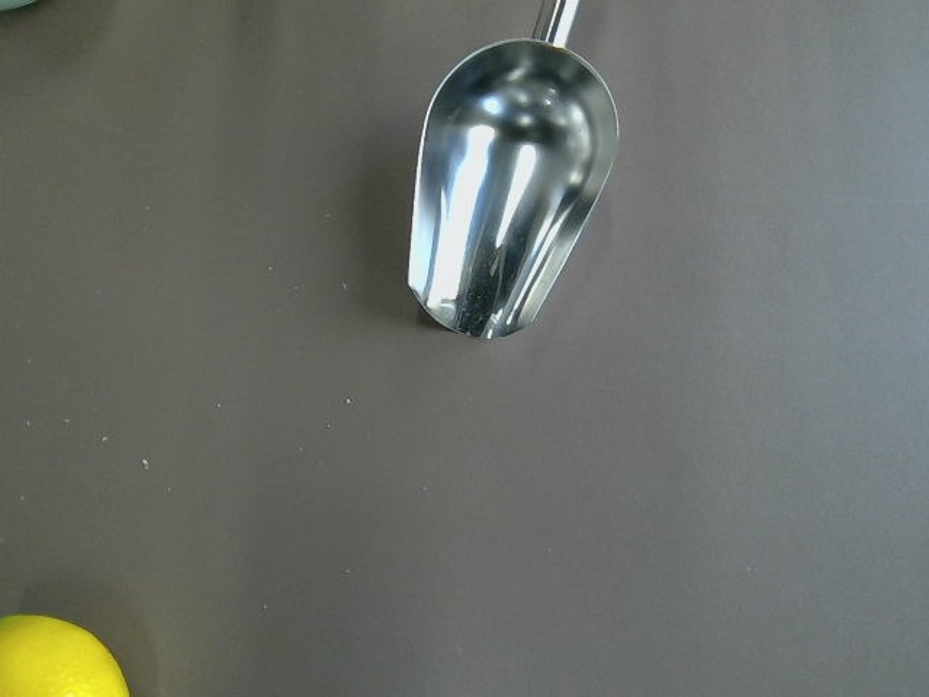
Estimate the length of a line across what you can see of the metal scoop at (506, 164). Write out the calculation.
Real size ≈ 14.8 cm
Opposite edges: (431, 315), (565, 48)
Apparent size = √((565 - 431)² + (315 - 48)²) = 299 px
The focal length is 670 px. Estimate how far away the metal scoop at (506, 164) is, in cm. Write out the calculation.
Distance = focal length · real size / apparent size = 670 · 14.8 / 299 = 33.2 cm
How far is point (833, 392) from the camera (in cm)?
34.2
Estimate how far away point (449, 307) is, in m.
0.35
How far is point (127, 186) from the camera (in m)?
0.39
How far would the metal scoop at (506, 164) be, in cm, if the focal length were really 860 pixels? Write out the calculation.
Distance = focal length · real size / apparent size = 860 · 14.8 / 299 = 42.6 cm
